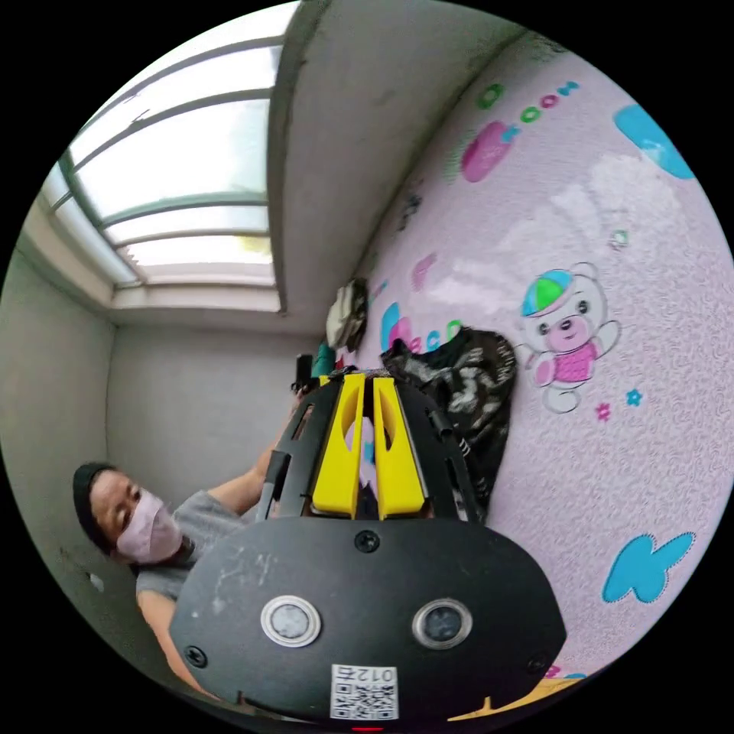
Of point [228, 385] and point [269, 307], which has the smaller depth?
Point [269, 307]
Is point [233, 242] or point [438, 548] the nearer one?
Point [438, 548]
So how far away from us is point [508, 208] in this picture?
About 22 cm
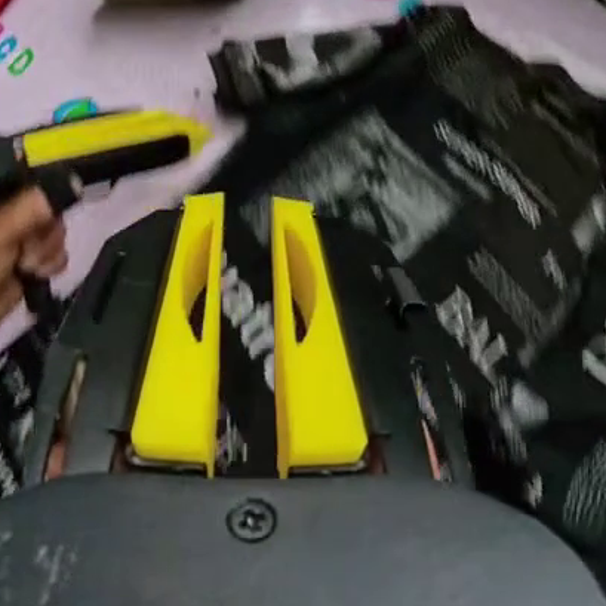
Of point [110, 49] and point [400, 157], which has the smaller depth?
Point [400, 157]
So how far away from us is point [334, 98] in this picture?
About 31 cm
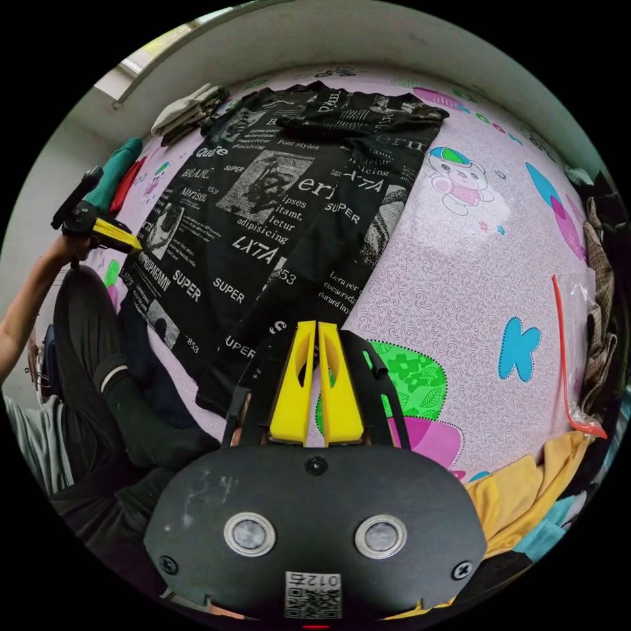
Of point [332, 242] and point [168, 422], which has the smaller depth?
Point [332, 242]
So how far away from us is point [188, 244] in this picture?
About 26 cm
